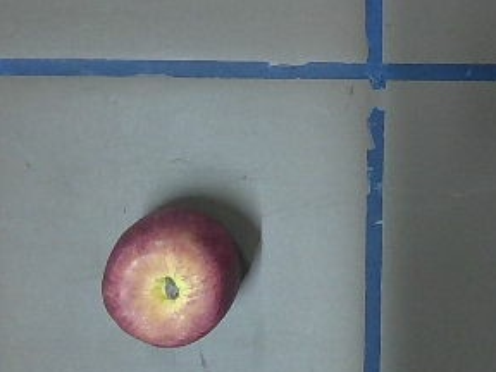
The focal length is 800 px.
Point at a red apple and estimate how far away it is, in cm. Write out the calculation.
Position in the image: (173, 266)
Opposite edges: (140, 340), (203, 213)
Size in pixels = √((203 - 140)² + (340 - 213)²) = 142 px
True size ≈ 7.6 cm
Depth = focal length · true size / size in pixels = 800 · 7.6 / 142 = 42.8 cm
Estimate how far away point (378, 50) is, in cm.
46.8
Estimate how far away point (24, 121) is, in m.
0.475
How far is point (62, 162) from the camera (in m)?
0.478
